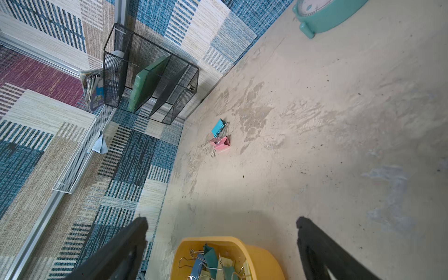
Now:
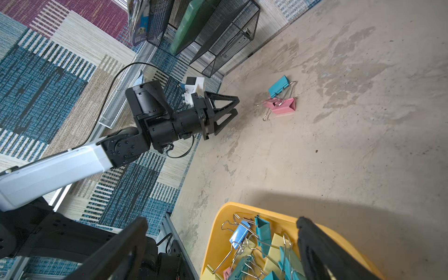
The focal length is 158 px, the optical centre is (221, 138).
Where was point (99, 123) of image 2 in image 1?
[57, 191]
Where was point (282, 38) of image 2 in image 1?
[219, 88]
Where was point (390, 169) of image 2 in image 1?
[278, 181]
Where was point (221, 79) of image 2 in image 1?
[182, 123]
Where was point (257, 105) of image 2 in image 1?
[207, 144]
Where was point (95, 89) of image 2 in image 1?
[52, 157]
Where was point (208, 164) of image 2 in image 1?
[175, 206]
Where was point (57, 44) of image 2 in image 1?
[9, 122]
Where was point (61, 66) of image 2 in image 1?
[13, 142]
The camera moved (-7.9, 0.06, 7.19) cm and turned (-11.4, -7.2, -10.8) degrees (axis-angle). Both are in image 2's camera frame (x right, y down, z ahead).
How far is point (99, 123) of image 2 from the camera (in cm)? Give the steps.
In image 1: (57, 191)
Lens distortion: small
Corrected for the turn = (57, 191) rotated by (11.4, 7.2, 10.8) degrees = (94, 129)
Disparity in y = 129 - 123 = 6 px, too small to triangulate
Estimated depth ≈ 62.5 cm
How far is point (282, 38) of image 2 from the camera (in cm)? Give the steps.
In image 1: (219, 88)
Lens distortion: small, but non-square pixels can throw off triangulation
Estimated depth ≈ 50.5 cm
